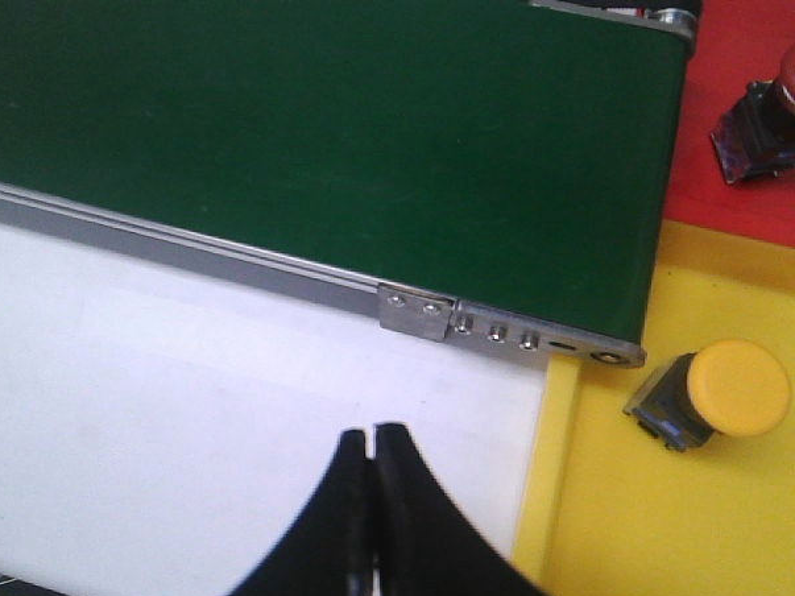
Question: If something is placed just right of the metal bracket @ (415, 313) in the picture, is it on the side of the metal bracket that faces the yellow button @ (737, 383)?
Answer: yes

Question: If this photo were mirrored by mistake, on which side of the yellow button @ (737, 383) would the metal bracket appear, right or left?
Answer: right

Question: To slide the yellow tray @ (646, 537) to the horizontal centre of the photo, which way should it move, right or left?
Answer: left

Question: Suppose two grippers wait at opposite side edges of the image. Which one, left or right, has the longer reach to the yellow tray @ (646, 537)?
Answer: left

